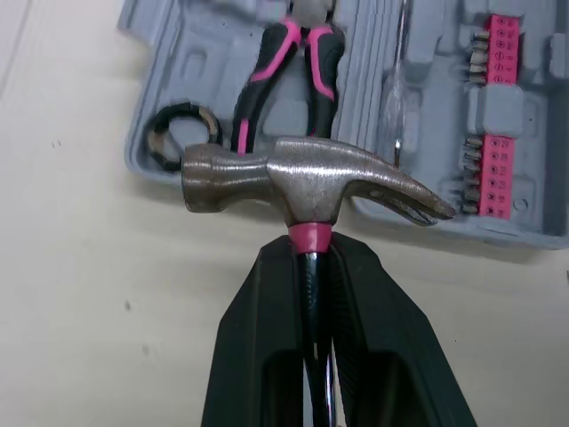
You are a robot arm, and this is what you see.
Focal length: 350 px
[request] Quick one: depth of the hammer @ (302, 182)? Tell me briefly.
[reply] In camera coordinates, the hammer @ (302, 182) has a depth of 9.0 cm.
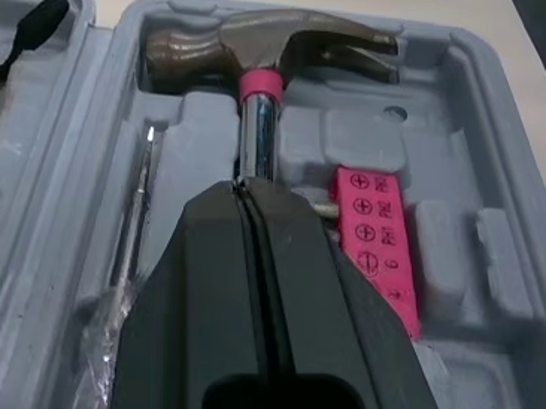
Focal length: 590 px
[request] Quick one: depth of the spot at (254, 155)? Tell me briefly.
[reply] In camera coordinates, the spot at (254, 155) has a depth of 15.3 cm.
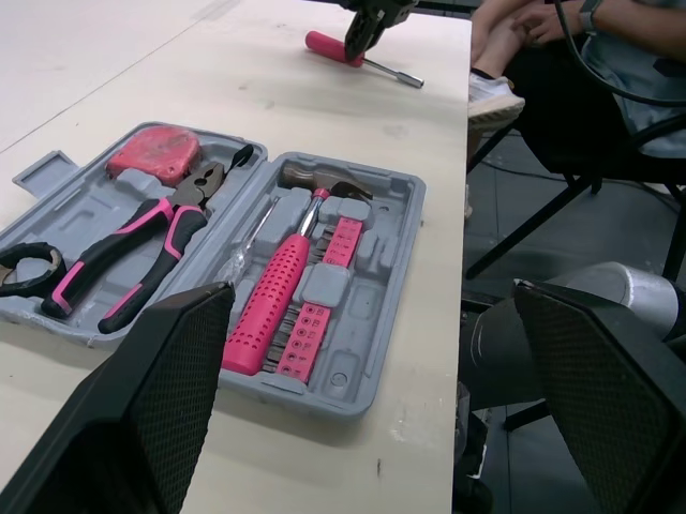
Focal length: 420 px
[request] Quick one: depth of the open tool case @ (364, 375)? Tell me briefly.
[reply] In camera coordinates, the open tool case @ (364, 375) has a depth of 20.7 cm.
